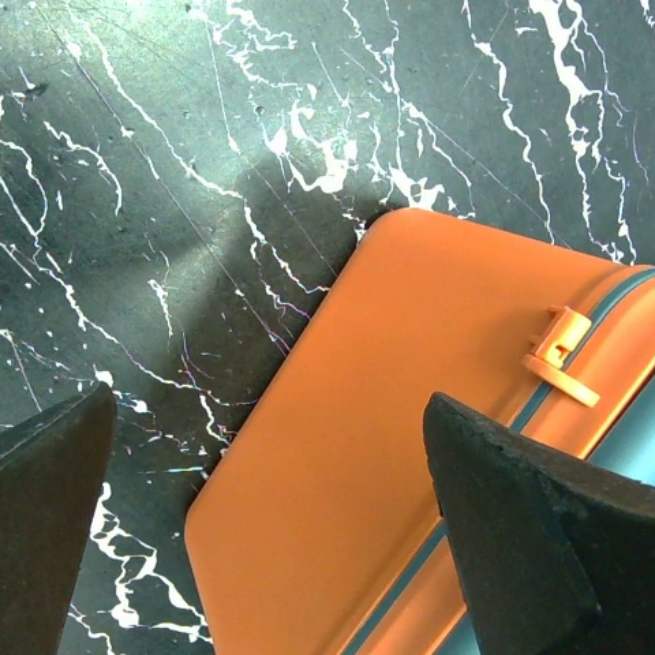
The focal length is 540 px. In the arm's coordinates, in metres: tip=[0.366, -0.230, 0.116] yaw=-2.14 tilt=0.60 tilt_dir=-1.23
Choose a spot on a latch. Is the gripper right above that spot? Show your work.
Latch: pixel (569, 326)
Spot straight below the gripper: (183, 292)
Offset right in the picture ≈ 0.073 m
Offset up in the picture ≈ 0.023 m (measured parallel to the ground, though from here the point appears below the landing spot)
Picture right, in the arm's axes = (cos(yaw), sin(yaw)) = (cos(-2.14), sin(-2.14)) = (-0.539, -0.842)
Picture up, in the arm's axes = (-sin(yaw), cos(yaw)) = (0.842, -0.539)
Move = offset right × picture right + offset up × picture up = 0.073 × (-0.539, -0.842) + 0.023 × (0.842, -0.539) = (-0.020, -0.074) m
Target = tip + move = (0.366, -0.230) + (-0.020, -0.074) = (0.346, -0.304) m
Length of the move = √((-0.020)² + (-0.074)²) = 0.077 m
Lined up (within 0.02 m)? 0.077 ≥ 0.02, so no
